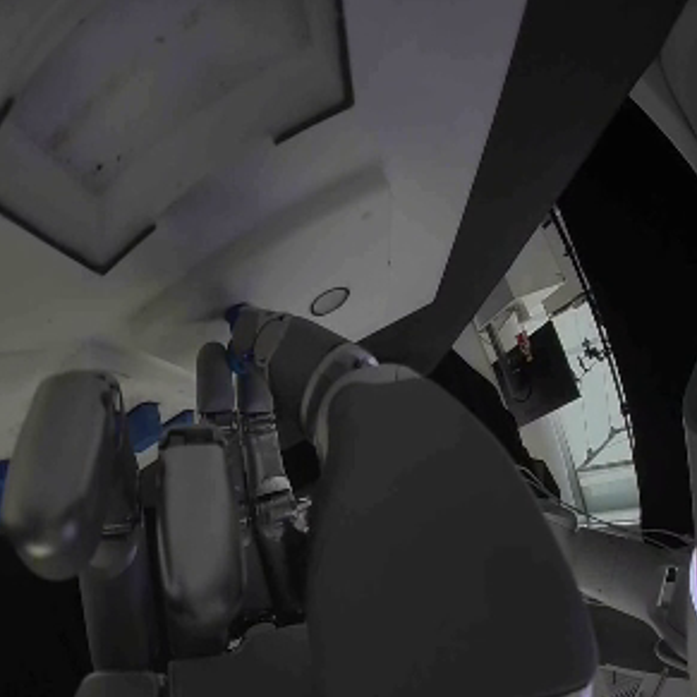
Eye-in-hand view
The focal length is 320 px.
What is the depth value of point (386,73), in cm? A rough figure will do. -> 8cm, roughly.
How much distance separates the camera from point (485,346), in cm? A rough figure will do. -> I'd estimate 173cm.
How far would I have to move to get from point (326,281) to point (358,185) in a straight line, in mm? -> About 50mm.
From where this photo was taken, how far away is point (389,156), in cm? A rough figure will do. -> 11cm from the camera.
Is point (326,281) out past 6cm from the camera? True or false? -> True
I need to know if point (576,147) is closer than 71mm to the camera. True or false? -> False
